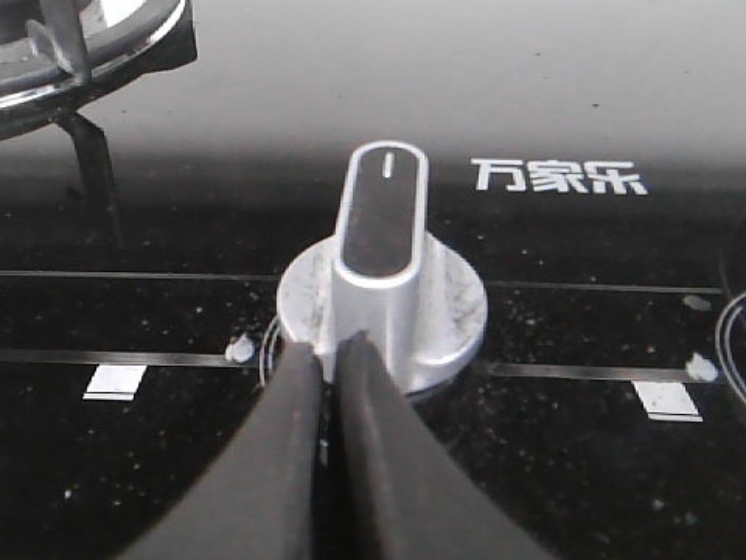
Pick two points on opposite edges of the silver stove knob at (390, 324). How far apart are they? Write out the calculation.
Physical size ≈ 3.7 cm
Endpoints: (339, 209), (419, 390)
Size in pixels = √((419 − 339)² + (390 − 209)²) = 198 px
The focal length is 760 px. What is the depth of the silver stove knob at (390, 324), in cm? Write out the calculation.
Distance from the camera = focal length × physical size / size in pixels = 760 × 3.7 / 198 = 14.2 cm
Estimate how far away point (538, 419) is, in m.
0.16
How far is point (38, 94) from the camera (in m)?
0.27
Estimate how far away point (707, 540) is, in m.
0.13
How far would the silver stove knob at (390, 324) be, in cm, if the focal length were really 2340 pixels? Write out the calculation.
Distance from the camera = focal length × physical size / size in pixels = 2340 × 3.7 / 198 = 43.7 cm
